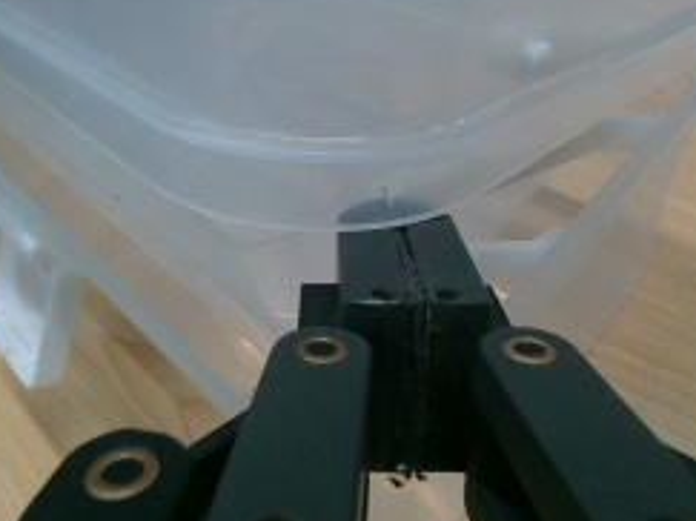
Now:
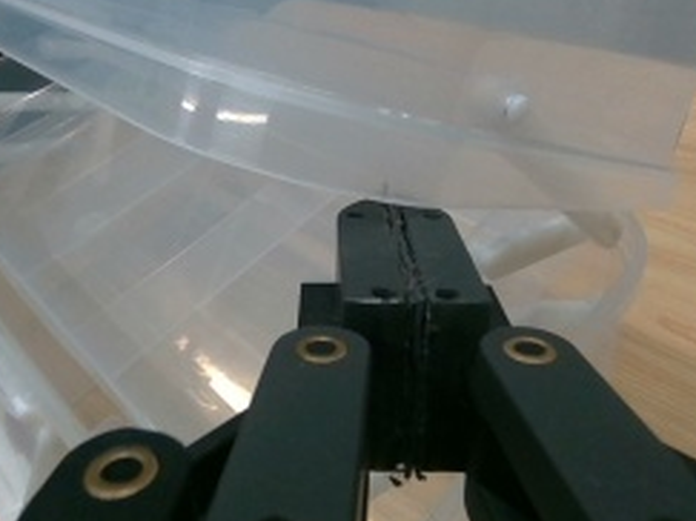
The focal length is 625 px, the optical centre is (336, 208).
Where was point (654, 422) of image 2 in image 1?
out of view
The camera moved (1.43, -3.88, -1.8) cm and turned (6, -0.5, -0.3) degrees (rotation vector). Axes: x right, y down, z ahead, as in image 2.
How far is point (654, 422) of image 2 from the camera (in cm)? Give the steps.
Same point in image 1: out of view, so can't triangulate
Estimated depth ≈ 26.4 cm
